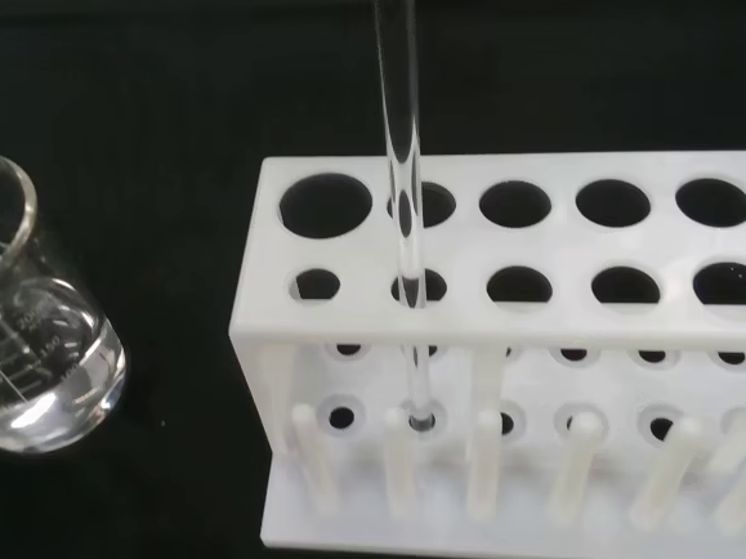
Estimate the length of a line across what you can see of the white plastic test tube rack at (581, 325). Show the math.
True span ≈ 13.2 cm
Edge pixels: (488, 156), (488, 557)
Span in the image = 557 - 156 = 401 px
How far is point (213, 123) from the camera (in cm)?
40.9
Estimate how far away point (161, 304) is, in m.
0.34
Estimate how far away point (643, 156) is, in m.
0.24
